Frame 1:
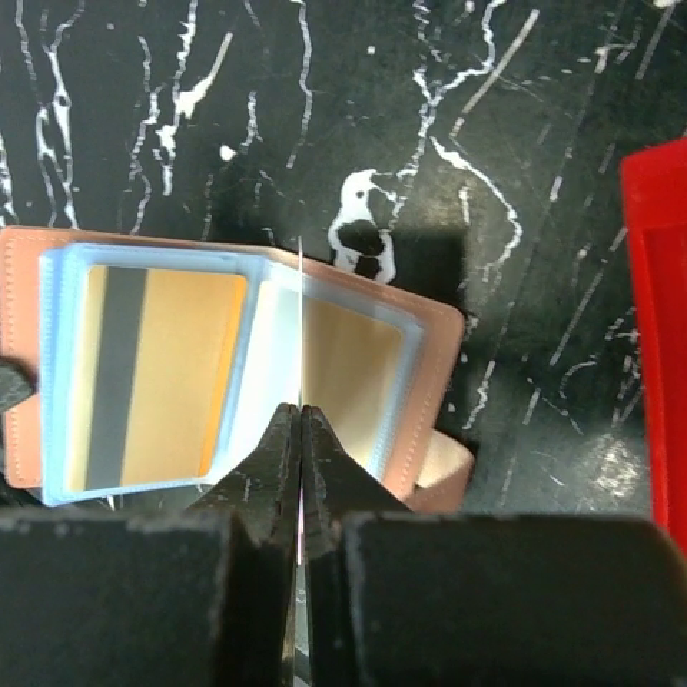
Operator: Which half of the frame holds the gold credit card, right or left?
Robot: left
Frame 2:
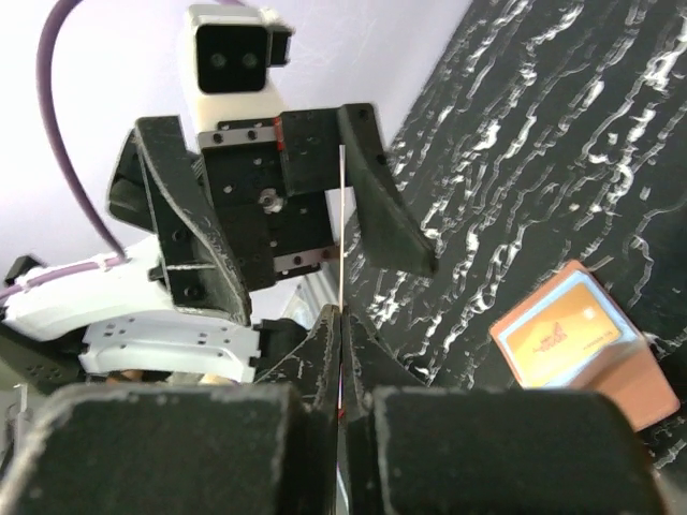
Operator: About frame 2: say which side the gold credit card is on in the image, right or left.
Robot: right
